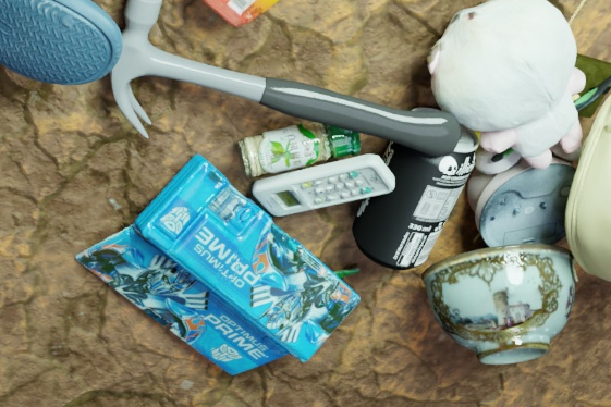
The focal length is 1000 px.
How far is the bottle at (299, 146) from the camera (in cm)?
92.1
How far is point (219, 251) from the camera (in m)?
0.944
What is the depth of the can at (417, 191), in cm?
95.8
